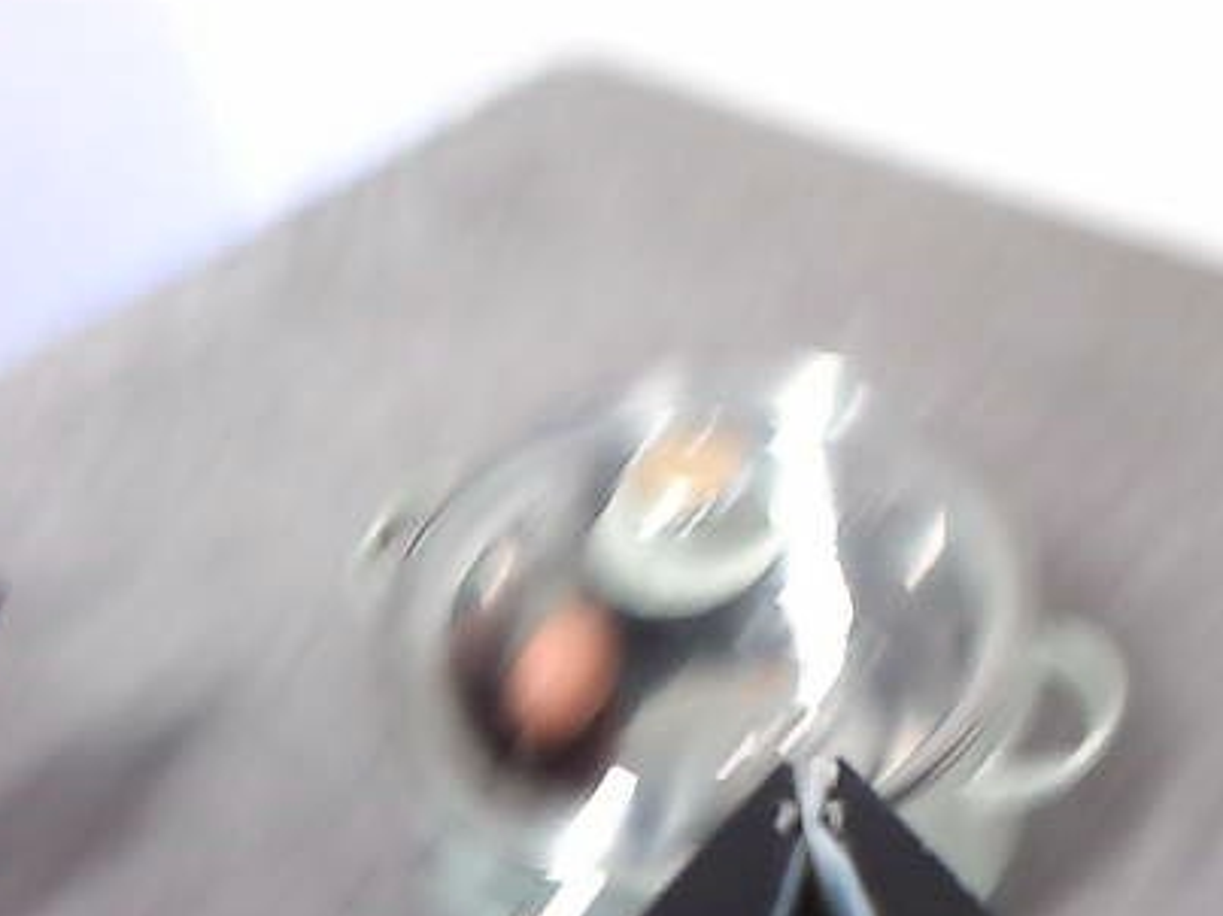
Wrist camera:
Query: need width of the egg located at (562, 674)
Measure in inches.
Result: 1.7 inches.
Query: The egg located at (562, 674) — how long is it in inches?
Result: 2.4 inches.
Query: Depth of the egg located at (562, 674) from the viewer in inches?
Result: 21.2 inches.
